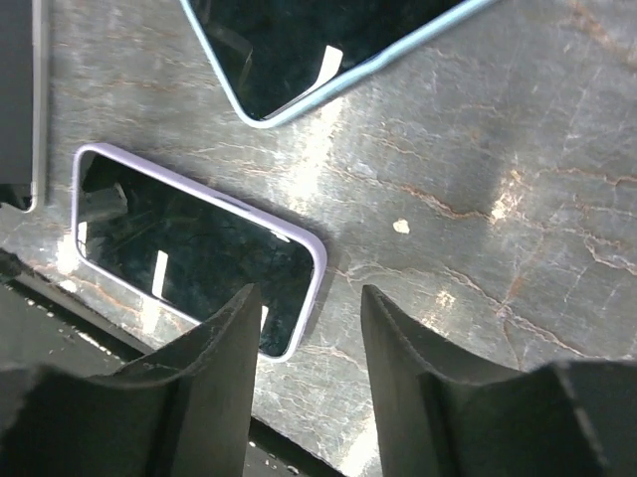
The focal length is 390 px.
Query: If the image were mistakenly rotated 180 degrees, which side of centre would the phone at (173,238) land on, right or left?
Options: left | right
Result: right
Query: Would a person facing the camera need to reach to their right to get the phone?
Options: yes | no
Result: yes
